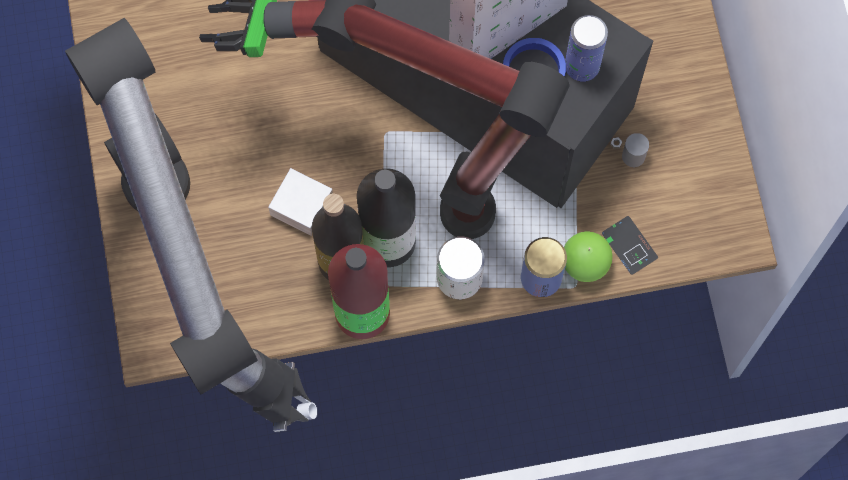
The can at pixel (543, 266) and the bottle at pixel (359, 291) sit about 0.31 m from each other.
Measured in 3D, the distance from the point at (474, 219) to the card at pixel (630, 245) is 0.26 m.
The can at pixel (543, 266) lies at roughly 3.00 m from the camera.
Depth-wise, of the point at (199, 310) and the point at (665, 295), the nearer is the point at (199, 310).
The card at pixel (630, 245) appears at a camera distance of 3.14 m.
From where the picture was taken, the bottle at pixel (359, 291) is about 2.86 m away.
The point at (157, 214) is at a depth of 2.58 m.
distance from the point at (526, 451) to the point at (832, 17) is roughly 1.40 m
